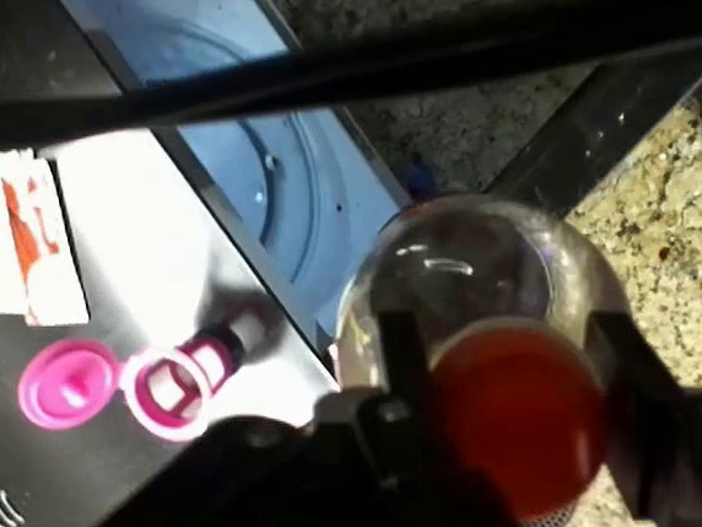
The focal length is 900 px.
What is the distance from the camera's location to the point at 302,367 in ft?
1.756

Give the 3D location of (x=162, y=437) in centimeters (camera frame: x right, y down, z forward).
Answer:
(-12.7, 11.8, 60.1)

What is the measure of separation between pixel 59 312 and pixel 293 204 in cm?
20.2

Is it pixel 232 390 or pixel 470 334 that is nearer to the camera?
pixel 470 334

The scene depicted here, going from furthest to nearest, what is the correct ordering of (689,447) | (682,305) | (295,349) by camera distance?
1. (682,305)
2. (295,349)
3. (689,447)

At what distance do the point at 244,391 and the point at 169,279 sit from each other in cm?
8.4

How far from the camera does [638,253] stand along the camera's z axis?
70.2 centimetres

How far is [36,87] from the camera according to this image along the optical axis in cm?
56.2

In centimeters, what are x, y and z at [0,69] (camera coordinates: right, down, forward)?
(-21.9, -12.1, 56.7)

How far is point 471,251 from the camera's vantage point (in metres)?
0.195

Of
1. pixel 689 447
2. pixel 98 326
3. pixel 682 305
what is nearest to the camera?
pixel 689 447

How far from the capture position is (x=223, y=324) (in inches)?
21.70

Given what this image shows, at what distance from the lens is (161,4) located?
0.653 metres

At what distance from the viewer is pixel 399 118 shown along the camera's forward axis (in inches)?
28.98

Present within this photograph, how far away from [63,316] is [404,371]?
0.501m

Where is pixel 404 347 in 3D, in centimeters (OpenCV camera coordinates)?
(0.9, 1.5, 15.7)

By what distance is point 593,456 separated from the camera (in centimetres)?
14.7

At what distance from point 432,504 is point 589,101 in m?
0.352

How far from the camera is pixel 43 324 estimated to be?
24.22 inches

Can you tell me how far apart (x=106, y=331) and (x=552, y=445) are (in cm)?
49.1

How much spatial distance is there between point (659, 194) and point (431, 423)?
59.5 centimetres

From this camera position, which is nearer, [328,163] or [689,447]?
[689,447]

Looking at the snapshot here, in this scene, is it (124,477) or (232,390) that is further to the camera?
(124,477)
